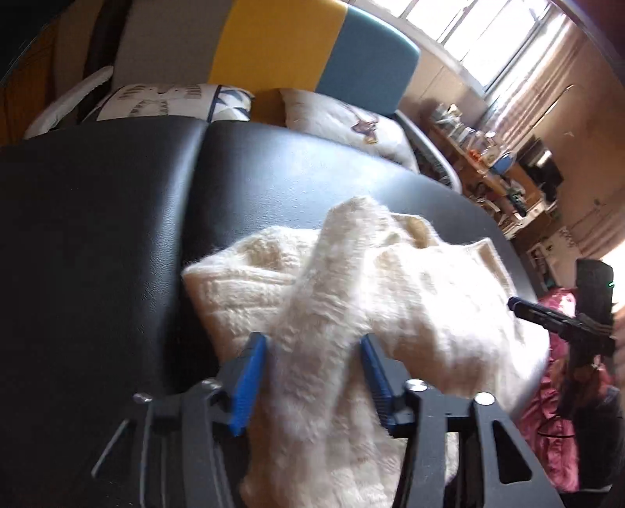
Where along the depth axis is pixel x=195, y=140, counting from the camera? 25.2 centimeters
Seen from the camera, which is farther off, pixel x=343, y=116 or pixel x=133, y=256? pixel x=343, y=116
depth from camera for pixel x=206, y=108 44.2 centimeters
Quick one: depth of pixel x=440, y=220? 39.0 centimeters
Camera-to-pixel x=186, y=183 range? 21.5 centimeters
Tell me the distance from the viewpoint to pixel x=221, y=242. 19.4 centimeters
